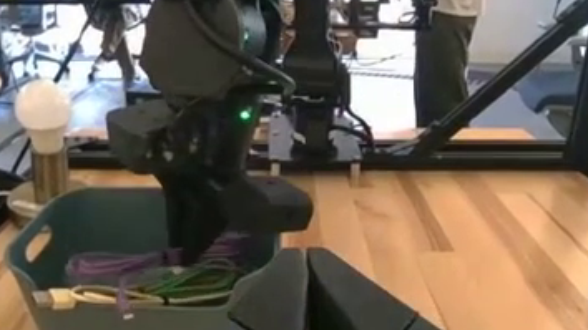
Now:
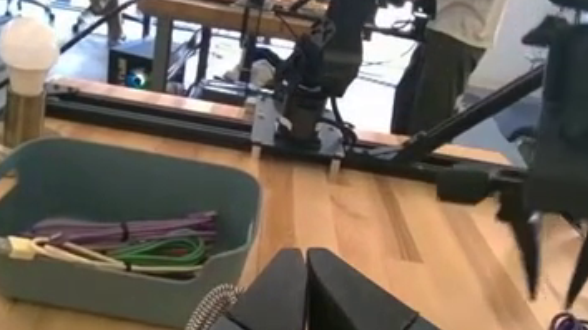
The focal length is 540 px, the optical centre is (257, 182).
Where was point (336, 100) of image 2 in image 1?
[348, 104]
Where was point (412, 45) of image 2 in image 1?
[419, 35]
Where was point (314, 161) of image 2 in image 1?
[334, 169]
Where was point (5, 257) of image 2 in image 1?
[49, 310]
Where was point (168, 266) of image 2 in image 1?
[204, 294]
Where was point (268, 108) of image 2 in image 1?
[282, 124]
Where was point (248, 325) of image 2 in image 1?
on the gripper
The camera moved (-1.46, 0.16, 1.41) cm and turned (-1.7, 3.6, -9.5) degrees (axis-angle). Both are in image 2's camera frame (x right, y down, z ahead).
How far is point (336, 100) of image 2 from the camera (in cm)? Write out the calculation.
Same point in image 1: (348, 104)
Lens distortion: small
Without the rotation = (348, 104) rotated by (1.7, -3.6, 9.5) degrees = (327, 102)
Shift in x = 327 - 336 = -9 px, too small to triangulate
Depth by eye ~ 71.2 cm
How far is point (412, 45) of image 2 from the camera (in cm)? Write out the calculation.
Same point in image 1: (419, 35)
Lens distortion: small
Without the rotation = (419, 35) rotated by (1.7, -3.6, 9.5) degrees = (407, 46)
Shift in x = 407 - 412 = -5 px, too small to triangulate
Depth by eye ~ 212.8 cm
